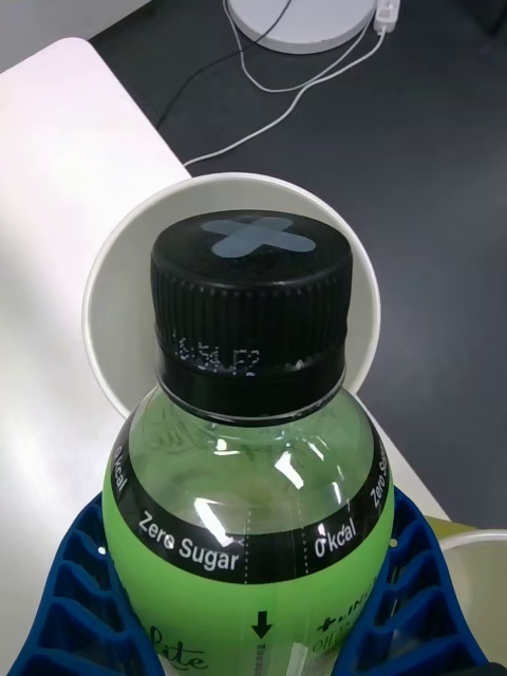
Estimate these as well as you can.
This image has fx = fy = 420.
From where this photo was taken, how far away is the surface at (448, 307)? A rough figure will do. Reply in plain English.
Relative to the camera, the surface at (448, 307) sits at a depth of 4 feet.
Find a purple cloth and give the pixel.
I can't find the purple cloth in this picture.
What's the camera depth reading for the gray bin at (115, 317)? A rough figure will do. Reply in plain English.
The gray bin at (115, 317) has a depth from the camera of 1 foot.
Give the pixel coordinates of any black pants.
This photo doesn't show any black pants.
